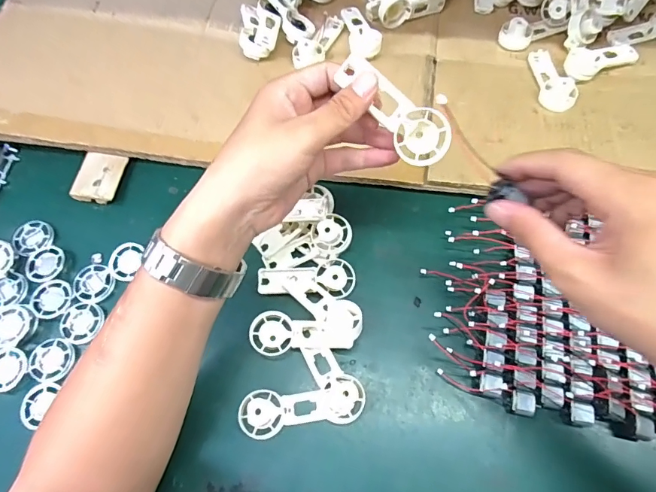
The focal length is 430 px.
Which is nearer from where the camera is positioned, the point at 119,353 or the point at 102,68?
the point at 119,353

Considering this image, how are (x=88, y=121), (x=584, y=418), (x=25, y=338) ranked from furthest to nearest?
(x=88, y=121)
(x=25, y=338)
(x=584, y=418)

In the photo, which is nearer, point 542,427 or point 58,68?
point 542,427

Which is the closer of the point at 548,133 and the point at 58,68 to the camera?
the point at 548,133

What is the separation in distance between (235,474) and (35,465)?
0.481 ft

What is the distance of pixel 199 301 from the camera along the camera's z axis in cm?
30.5

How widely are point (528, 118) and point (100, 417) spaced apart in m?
0.494

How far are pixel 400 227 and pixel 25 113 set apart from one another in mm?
436

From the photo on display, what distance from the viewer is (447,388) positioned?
386 mm

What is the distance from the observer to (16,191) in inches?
20.30

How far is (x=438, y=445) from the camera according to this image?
14.53 inches

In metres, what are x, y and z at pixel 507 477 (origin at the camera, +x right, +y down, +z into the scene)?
(0.151, 0.195, 0.357)

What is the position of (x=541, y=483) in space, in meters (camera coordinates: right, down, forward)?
(0.179, 0.198, 0.353)

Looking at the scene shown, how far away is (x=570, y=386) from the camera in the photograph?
0.366 meters

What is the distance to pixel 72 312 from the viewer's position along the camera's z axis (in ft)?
1.438

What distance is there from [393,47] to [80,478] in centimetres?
53.7

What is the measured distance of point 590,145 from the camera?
46.1 centimetres

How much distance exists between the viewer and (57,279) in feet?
1.485

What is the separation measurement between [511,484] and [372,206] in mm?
284

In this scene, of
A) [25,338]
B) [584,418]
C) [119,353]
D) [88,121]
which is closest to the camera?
[119,353]

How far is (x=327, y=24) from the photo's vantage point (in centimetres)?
56.7

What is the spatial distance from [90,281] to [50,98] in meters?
0.226

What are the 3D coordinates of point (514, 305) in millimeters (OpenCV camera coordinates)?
(175, 55, 396)
